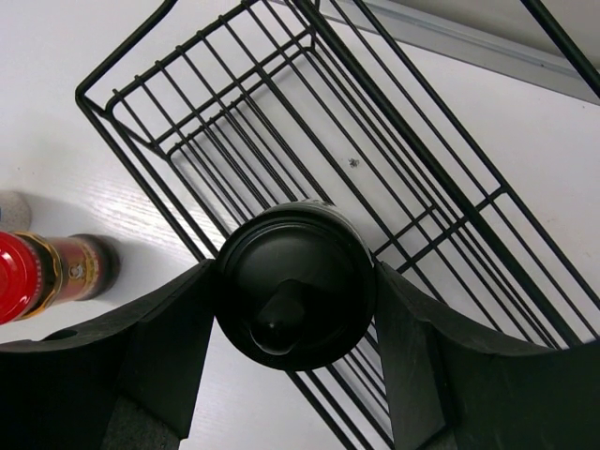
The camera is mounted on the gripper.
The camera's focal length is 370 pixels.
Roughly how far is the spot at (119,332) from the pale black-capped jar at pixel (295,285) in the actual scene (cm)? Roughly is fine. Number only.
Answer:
6
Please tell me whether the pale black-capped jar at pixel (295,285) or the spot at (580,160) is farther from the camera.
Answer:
spot at (580,160)
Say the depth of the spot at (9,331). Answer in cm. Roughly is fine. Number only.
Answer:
37
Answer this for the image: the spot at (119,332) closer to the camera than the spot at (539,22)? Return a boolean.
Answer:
true
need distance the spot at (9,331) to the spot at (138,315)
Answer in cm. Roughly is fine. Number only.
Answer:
40
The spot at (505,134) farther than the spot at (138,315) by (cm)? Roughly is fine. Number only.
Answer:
31
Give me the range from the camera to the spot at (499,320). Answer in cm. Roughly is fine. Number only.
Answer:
39
